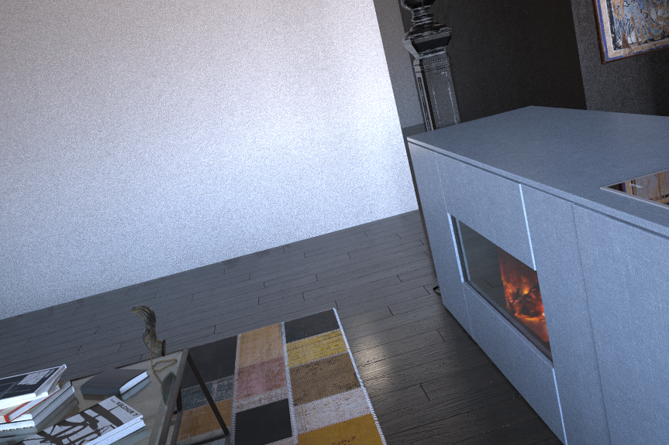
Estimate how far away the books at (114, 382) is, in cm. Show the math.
Endpoints: (87, 381), (145, 381)
Physical size ≈ 18.7 cm
Size in pixels = 145 - 87 = 58 px
Focal length ≈ 690 px
Distance from the camera = focal length · physical size / size in pixels = 690 · 18.7 / 58 = 222.5 cm
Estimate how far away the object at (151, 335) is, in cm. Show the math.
Endpoints: (141, 305), (165, 369)
Physical size ≈ 22.4 cm
Size in pixels = √((165 - 141)² + (369 - 305)²) = 68 px
Distance from the camera = focal length · physical size / size in pixels = 690 · 22.4 / 68 = 227.3 cm
